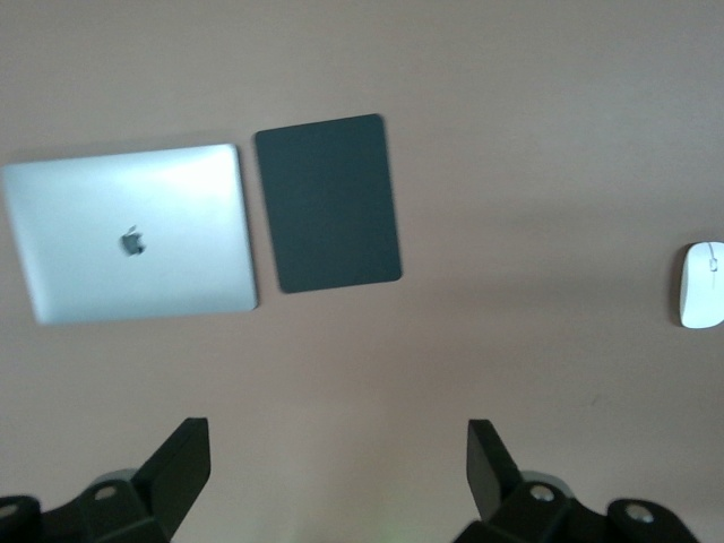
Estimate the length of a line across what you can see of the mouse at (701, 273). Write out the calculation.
Real size: about 11.2 cm
Edge pixels: (701, 242), (701, 327)
Size in pixels = 327 - 242 = 85 px
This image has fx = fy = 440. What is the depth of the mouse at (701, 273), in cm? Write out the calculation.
Depth = focal length * real size / size in pixels = 440 * 11.2 / 85 = 58.0 cm
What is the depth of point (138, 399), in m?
0.62
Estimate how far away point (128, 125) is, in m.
0.54
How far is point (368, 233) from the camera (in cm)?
56.0
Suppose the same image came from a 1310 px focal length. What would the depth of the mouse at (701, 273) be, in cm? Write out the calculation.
Depth = focal length * real size / size in pixels = 1310 * 11.2 / 85 = 172.6 cm
